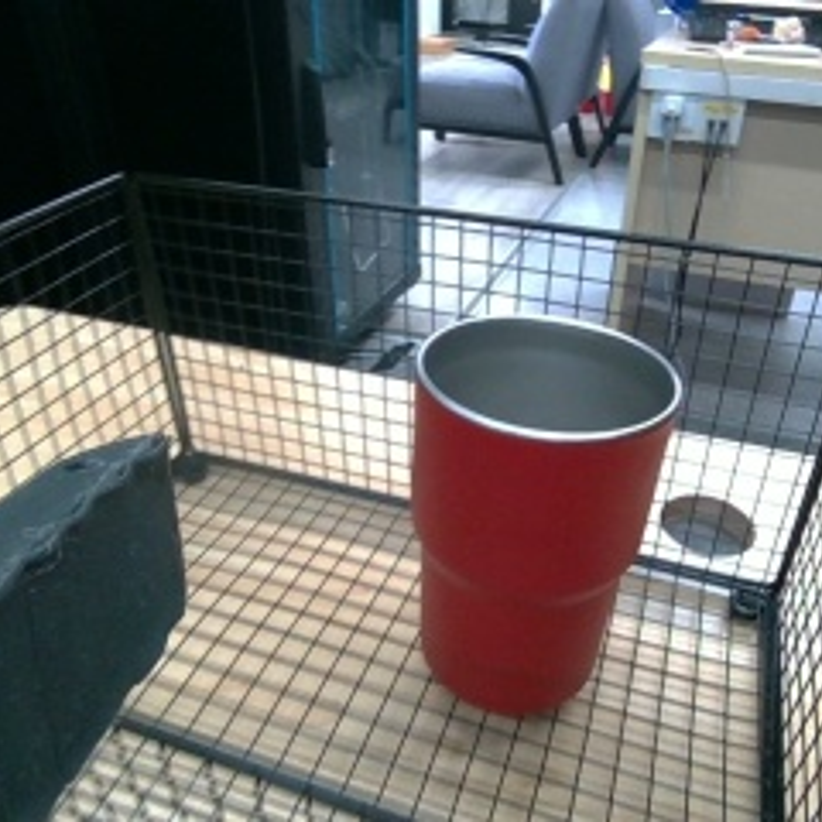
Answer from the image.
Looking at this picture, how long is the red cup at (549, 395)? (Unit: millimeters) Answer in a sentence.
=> At full length, the red cup at (549, 395) measures close to 149 mm.
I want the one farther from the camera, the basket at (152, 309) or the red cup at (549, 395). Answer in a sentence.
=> In this photo, of the basket at (152, 309) and the red cup at (549, 395), the more distant one is the basket.
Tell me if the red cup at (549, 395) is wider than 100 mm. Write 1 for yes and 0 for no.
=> 0
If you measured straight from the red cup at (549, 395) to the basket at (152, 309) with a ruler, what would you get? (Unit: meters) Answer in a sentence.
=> As the crow flies, the red cup at (549, 395) to the basket at (152, 309) is 0.215 m.
